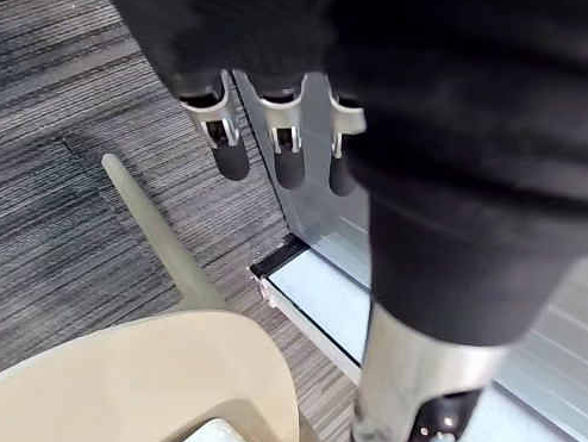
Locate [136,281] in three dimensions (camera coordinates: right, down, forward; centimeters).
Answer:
(-26.4, 10.4, 63.2)

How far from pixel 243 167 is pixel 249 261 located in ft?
1.93

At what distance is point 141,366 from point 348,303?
0.47m

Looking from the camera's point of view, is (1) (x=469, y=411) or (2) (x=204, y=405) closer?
(1) (x=469, y=411)

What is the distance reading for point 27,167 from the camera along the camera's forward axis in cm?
50.7

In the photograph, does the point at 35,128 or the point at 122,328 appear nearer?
the point at 122,328

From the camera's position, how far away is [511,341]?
0.06 meters

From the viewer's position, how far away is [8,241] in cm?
52.2

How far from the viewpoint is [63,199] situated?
1.762 ft

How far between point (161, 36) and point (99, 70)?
52.7cm

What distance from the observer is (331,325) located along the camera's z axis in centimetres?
63.2

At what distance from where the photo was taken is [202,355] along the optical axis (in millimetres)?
261

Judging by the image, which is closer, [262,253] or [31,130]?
[31,130]

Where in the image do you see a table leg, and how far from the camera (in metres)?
(166, 246), 0.372 metres

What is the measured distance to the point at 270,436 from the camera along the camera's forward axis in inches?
13.71

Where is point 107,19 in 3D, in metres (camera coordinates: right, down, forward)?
(-0.230, -0.249, 0.503)

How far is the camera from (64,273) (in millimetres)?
570
